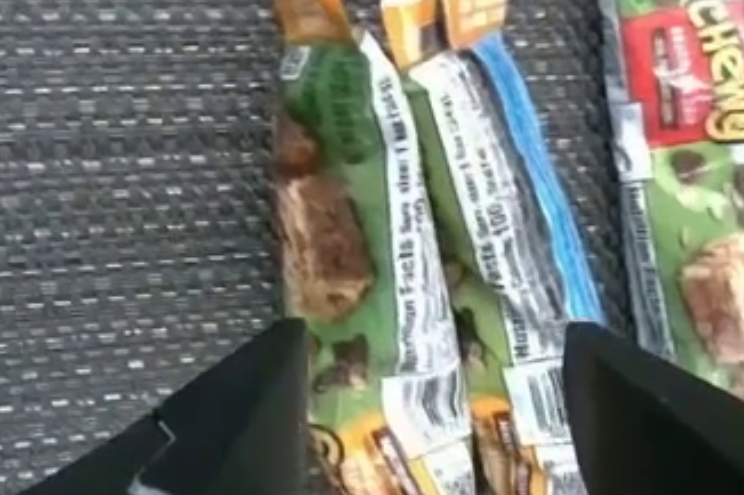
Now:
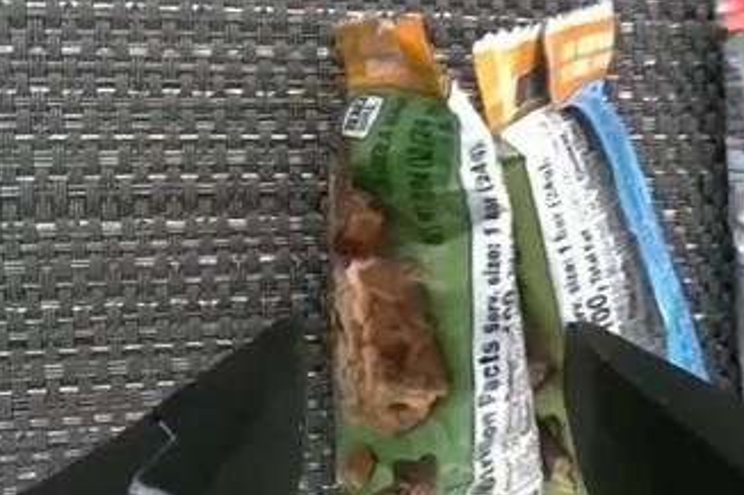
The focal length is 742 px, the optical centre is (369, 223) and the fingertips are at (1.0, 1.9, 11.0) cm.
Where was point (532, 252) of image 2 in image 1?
[438, 168]
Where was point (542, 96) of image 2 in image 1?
[442, 43]
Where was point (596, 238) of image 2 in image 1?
[491, 157]
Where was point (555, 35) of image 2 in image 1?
out of view
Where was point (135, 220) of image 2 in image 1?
[111, 158]
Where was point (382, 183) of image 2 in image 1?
[312, 114]
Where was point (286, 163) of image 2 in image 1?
[236, 107]
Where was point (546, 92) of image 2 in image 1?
[446, 39]
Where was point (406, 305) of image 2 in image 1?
[337, 214]
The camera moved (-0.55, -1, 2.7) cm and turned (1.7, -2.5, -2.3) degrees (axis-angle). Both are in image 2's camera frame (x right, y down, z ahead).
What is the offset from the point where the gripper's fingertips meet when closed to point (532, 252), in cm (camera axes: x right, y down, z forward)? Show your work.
Same point in image 1: (438, 168)
Lens distortion: small
Corrected for the turn = (438, 168) rotated by (-1.7, 2.5, 2.3) degrees = (472, 193)
Parallax in x = 472 - 532 = -60 px
Pixels from centre = 472 - 369 = 103 px
Depth = (focal length · move right - pixels from centre · move ahead) / parallax = (742 · (-0.55) - 103 · 2.7) / (-60) = (-408.1 - 278.1) / (-60) = -686.2 / (-60) = 11.4 cm
Right of the camera = (x - centre x) · depth / focal length = (532 - 369) · 11.4 / 742 = 2.5 cm
Down from the camera = (y - centre y) · depth / focal length = (252 - 223) · 11.4 / 742 = 0.4 cm
Offset = (right, down, depth) - fingertips = (2.5, 0.4, 11.4) - (1.0, 1.9, 11.0) = (1.5, -1.5, 0.4) cm
Would closing now pinch that exact spot? maybe
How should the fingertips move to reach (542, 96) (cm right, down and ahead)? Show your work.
Same point in image 1: (442, 43)
Lens distortion: small
Corrected for the turn = (442, 43) rotated by (-1.7, 2.5, 2.3) degrees = (481, 69)
Parallax in x = 481 - 542 = -61 px
Pixels from centre = 481 - 369 = 112 px
Depth = (focal length · move right - pixels from centre · move ahead) / parallax = (742 · (-0.55) - 112 · 2.7) / (-61) = (-408.1 - 302.4) / (-61) = -710.5 / (-61) = 11.6 cm
Right of the camera = (x - centre x) · depth / focal length = (542 - 369) · 11.6 / 742 = 2.7 cm
Down from the camera = (y - centre y) · depth / focal length = (96 - 223) · 11.6 / 742 = -2.0 cm
Offset = (right, down, depth) - fingertips = (2.7, -2.0, 11.6) - (1.0, 1.9, 11.0) = (1.7, -3.9, 0.6) cm
Would closing now pinch that exact spot? no
